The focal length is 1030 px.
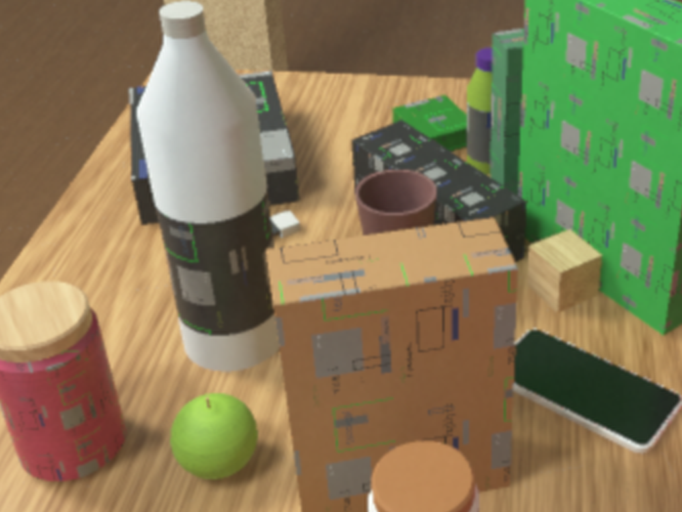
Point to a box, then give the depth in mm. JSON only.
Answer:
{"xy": [629, 134], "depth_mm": 828}

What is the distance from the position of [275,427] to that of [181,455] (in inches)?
3.56

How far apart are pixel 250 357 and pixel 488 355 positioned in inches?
10.63

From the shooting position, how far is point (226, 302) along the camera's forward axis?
0.857 m

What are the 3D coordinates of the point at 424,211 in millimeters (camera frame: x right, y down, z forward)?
(73, -38, 895)

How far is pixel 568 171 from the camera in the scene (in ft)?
3.010

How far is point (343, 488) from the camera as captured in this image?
2.456 feet

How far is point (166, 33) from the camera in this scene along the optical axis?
750mm

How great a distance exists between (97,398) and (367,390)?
217mm

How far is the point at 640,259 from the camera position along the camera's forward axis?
34.59 inches

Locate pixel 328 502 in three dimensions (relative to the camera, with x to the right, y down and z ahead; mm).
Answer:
(-7, 175, 755)

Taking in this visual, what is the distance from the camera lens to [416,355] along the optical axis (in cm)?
68.3

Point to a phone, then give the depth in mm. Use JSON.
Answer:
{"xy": [592, 392], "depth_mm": 836}

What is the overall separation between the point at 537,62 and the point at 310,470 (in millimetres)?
407

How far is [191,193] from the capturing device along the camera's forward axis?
79.3 cm

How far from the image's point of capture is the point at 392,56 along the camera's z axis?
293.4 centimetres

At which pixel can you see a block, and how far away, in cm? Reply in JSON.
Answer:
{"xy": [564, 271], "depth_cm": 90.2}
